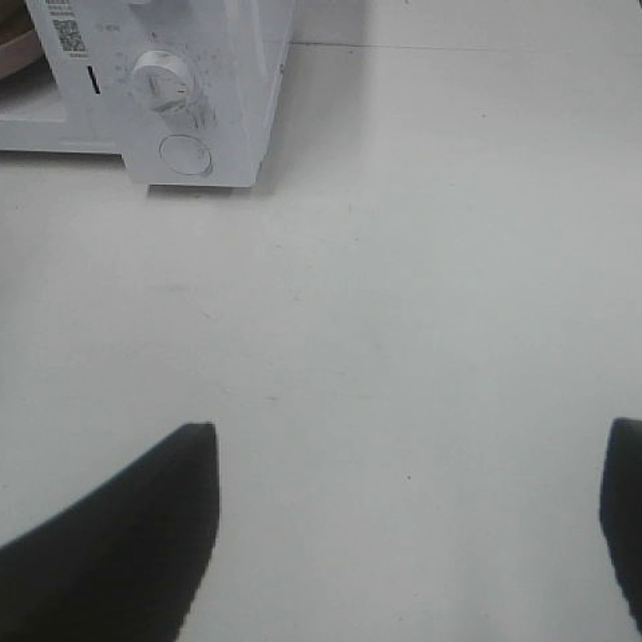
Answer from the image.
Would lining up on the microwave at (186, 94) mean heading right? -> Nope
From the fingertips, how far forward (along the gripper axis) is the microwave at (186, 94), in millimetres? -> ~351 millimetres
